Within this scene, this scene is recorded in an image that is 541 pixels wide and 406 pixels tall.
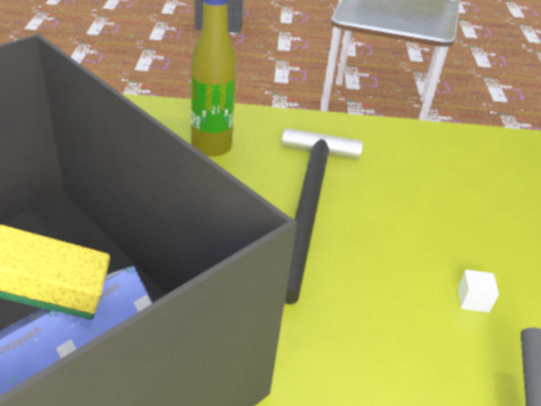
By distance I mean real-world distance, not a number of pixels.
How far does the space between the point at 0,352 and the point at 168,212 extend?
191 mm

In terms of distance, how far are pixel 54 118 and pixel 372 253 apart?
1.326ft

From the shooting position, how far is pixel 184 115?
36.47 inches

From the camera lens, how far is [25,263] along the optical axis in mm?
469

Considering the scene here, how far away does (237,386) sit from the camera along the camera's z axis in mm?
509

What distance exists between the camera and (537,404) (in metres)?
0.525

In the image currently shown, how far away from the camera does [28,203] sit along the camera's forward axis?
0.723 metres

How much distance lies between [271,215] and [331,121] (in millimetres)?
530

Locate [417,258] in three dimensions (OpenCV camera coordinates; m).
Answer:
(0.172, 0.065, 0.731)

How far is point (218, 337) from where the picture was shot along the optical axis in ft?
1.438

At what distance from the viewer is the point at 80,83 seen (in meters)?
0.588

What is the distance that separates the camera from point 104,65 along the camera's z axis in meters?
2.775

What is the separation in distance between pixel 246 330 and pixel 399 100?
7.894 ft

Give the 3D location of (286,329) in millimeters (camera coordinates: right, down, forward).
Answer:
(16, 132, 633)
